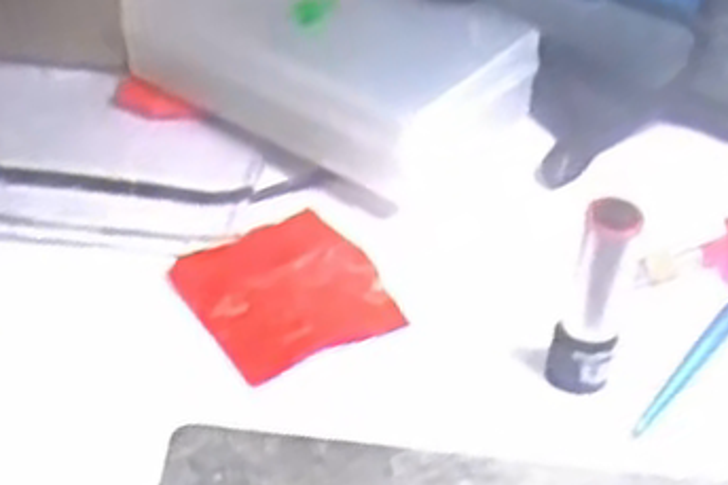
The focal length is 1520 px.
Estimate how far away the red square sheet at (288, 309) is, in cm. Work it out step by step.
Edge pixels: (202, 327), (370, 258)
Real span ≈ 5.4 cm
Span in the image = √((370 - 202)² + (327 - 258)²) = 182 px
Depth = focal length · real span / span in the image = 1520 · 5.4 / 182 = 45.1 cm
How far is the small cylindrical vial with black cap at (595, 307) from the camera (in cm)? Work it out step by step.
Edge pixels: (621, 197), (568, 393)
Real span ≈ 5.4 cm
Span in the image = √((621 - 568)² + (393 - 197)²) = 203 px
Depth = focal length · real span / span in the image = 1520 · 5.4 / 203 = 40.4 cm
